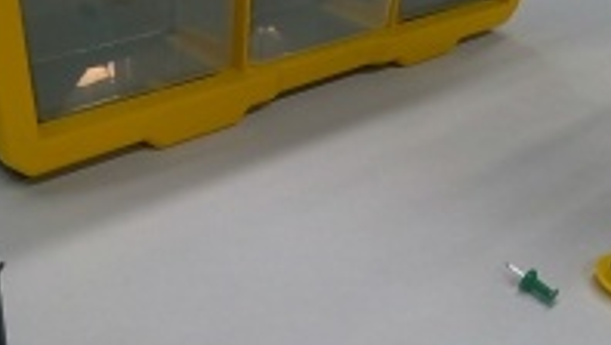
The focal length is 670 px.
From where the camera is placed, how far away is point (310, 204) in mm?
304

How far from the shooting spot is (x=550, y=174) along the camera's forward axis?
0.35m

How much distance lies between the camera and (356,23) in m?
0.42

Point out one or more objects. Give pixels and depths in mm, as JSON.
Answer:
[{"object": "pushpin", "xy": [532, 284], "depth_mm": 265}]

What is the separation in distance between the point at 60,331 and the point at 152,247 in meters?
0.06

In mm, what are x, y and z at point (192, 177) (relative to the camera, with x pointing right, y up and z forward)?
(-54, -2, 315)

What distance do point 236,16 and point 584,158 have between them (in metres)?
0.20

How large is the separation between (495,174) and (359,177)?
7.0cm

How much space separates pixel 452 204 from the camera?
31.5cm

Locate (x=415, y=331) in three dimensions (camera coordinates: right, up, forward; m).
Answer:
(0.039, -0.057, 0.240)

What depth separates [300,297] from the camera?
0.25 m

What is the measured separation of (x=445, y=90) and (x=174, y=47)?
17.8 cm

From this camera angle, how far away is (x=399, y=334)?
0.782 feet

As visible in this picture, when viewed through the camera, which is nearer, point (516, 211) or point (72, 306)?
point (72, 306)

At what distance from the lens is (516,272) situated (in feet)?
0.91

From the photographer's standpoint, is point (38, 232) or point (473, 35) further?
point (473, 35)

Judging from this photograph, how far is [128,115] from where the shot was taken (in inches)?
12.13

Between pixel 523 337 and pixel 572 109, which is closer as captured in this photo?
pixel 523 337
